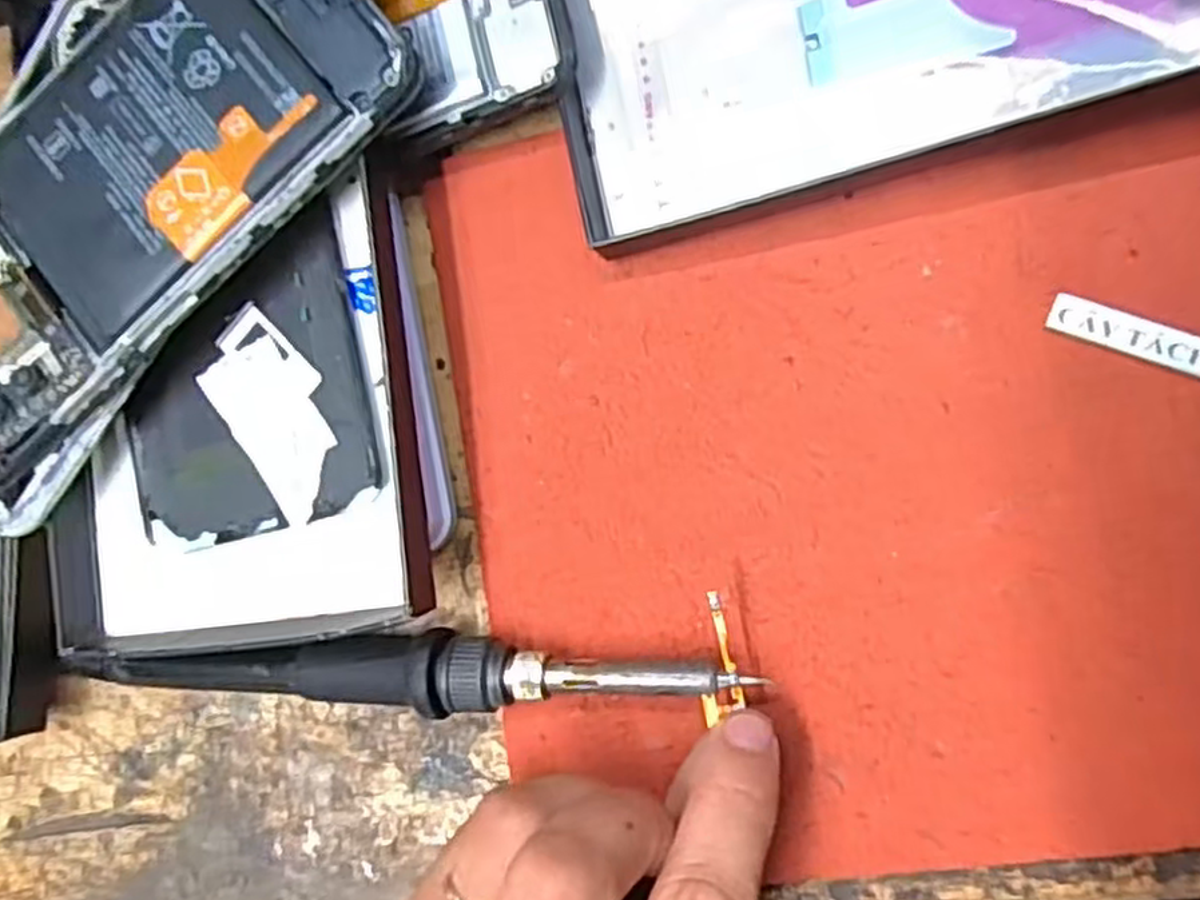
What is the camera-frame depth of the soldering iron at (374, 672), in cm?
24.1
